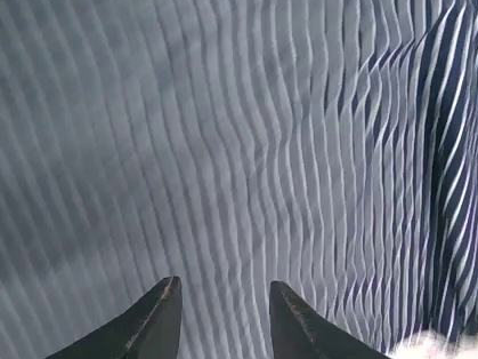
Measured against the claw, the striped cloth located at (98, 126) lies left.
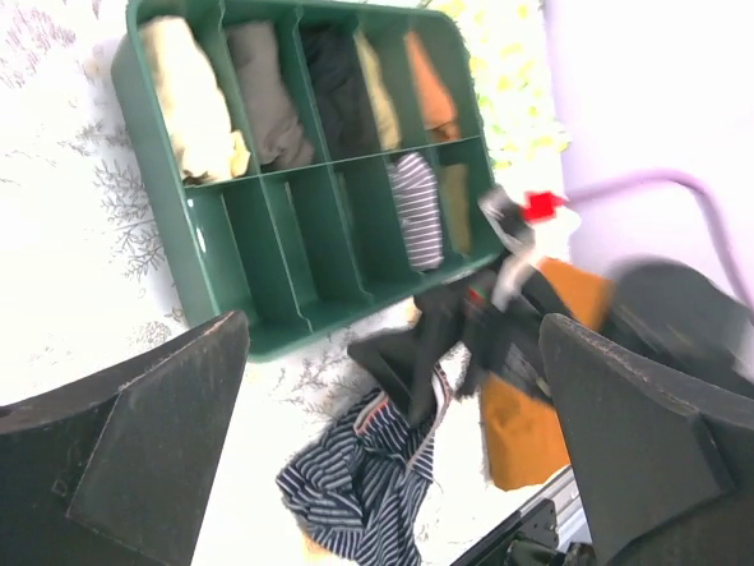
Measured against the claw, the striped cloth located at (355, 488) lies left.
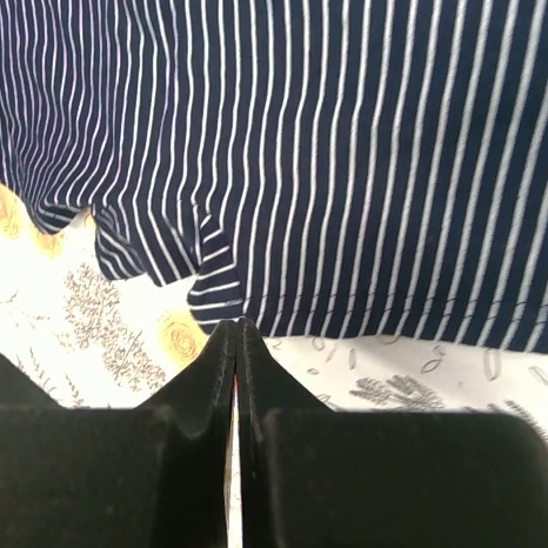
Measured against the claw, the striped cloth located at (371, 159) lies right.
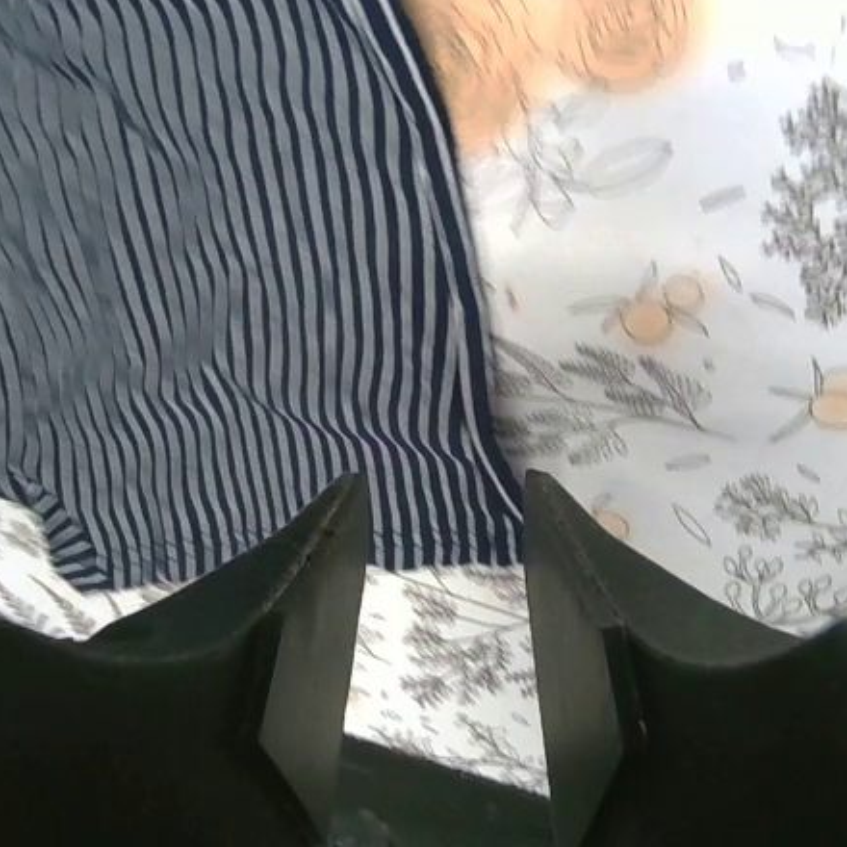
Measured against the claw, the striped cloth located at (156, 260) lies left.
